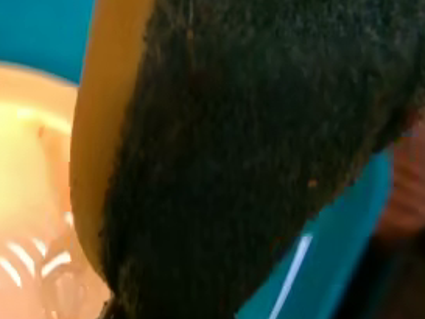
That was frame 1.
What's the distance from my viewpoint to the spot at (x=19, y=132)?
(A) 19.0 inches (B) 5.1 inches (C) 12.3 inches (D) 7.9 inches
D
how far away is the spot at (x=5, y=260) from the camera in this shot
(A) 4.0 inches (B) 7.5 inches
B
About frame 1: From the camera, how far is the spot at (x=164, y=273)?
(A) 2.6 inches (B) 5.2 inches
A
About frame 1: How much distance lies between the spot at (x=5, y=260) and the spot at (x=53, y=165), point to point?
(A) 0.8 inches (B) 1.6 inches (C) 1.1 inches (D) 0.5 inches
B
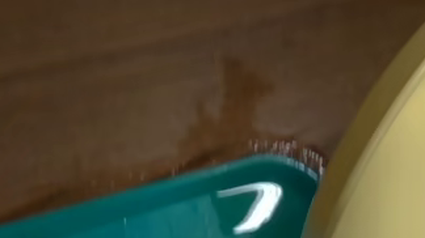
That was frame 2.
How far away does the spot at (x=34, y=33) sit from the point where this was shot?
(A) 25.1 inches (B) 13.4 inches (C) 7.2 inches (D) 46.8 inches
B
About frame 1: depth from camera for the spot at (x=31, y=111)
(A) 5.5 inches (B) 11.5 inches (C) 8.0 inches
C
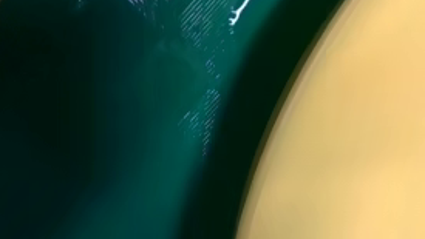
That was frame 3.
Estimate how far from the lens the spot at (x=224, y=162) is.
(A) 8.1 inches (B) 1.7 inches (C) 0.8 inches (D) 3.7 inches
D
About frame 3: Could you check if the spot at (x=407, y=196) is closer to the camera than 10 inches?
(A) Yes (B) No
A
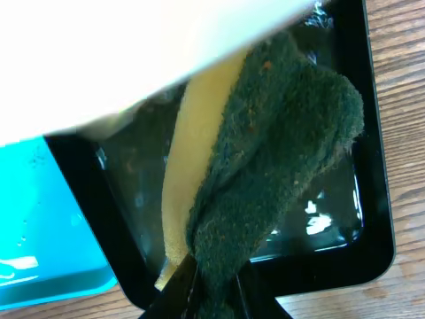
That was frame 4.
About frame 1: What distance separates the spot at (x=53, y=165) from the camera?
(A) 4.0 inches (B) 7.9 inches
B
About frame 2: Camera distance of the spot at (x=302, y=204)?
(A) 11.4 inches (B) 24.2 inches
A
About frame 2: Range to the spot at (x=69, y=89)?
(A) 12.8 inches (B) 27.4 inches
A
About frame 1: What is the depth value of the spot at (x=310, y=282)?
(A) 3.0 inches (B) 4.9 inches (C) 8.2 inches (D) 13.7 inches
C
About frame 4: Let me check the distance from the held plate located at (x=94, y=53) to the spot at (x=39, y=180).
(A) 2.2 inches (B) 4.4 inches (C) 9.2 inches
B
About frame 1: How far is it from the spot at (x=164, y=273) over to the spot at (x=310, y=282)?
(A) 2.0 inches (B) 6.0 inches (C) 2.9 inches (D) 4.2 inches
B
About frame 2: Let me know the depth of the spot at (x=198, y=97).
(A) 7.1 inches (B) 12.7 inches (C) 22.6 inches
B
